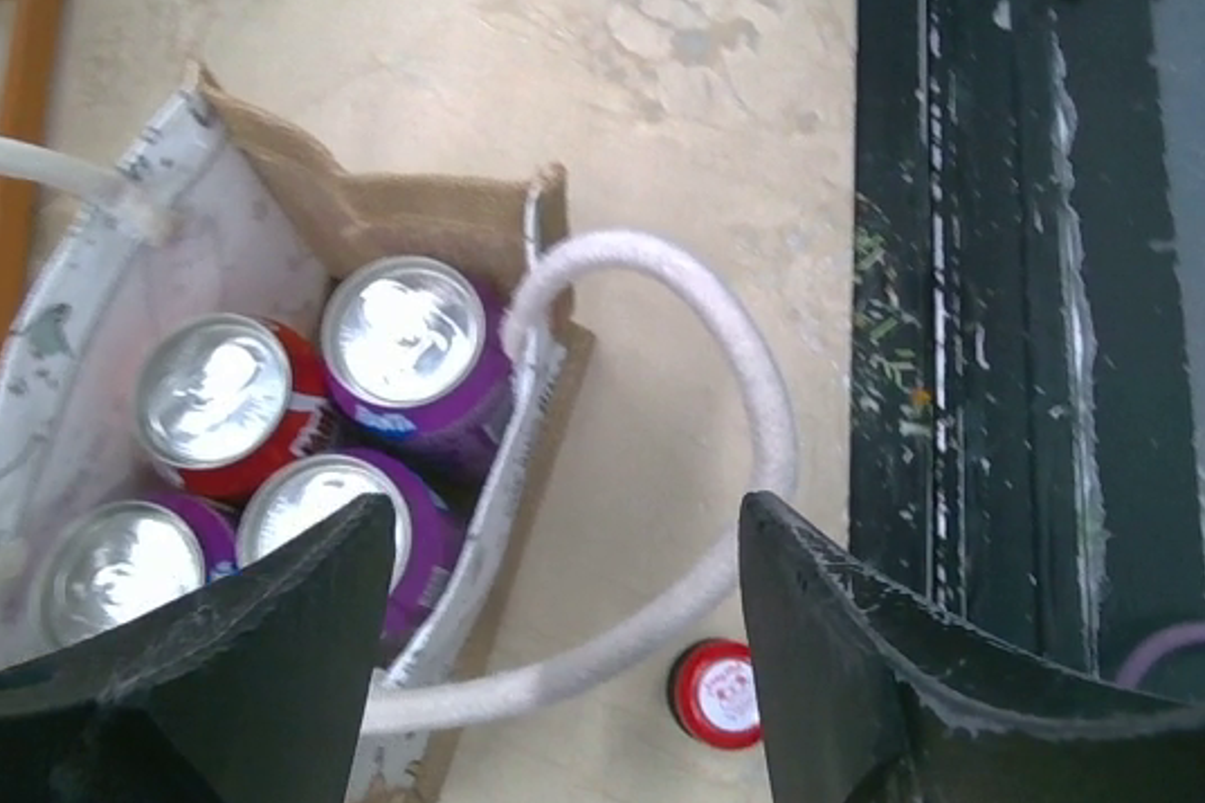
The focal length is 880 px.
Operator: Not the length, the width: how wide is the cola can at column 234, row 405?
Robot: 6.1 centimeters
Operator: Guess how far the cola can at column 234, row 405 is from the lens.
Robot: 28.7 centimeters
